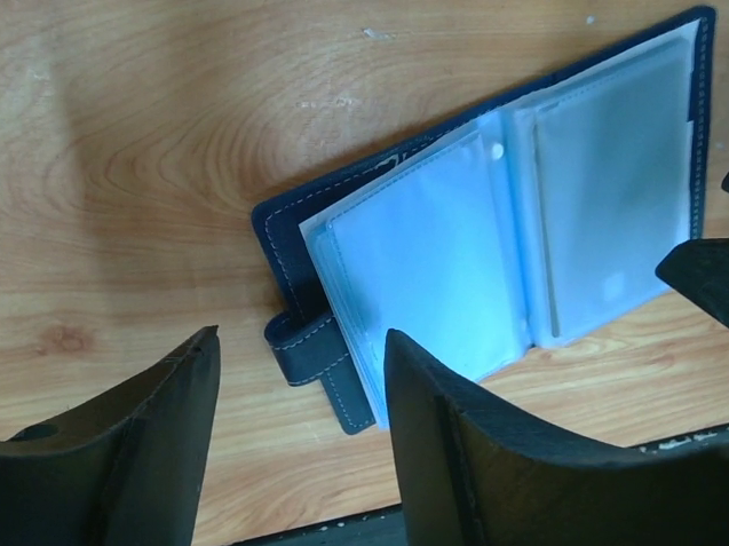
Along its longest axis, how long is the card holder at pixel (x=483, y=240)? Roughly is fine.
167 mm
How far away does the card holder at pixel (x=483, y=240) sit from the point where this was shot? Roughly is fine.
158 mm
